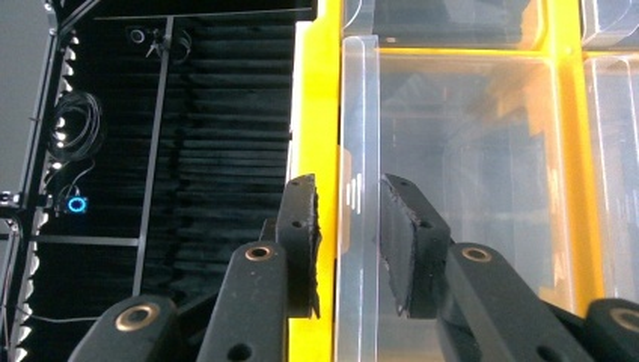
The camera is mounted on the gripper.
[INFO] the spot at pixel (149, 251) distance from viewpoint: 6.3 feet
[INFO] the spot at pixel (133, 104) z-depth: 6.6 feet
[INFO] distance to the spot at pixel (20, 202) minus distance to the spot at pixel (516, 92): 3.3 feet
